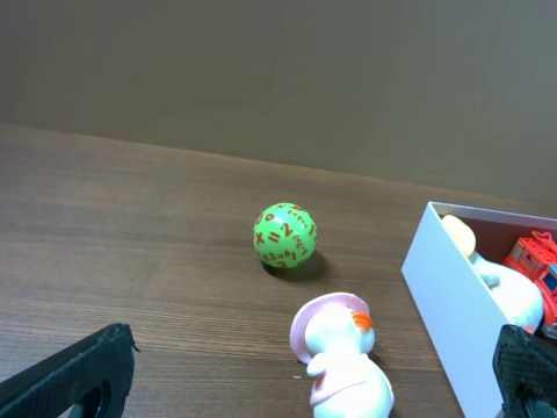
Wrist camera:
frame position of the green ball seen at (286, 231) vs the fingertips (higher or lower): higher
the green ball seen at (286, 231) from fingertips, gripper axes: 29 mm left, 101 mm down, 237 mm forward
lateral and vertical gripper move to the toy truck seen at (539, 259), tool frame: 224 mm right, 140 mm down
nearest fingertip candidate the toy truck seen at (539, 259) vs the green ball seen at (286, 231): the green ball
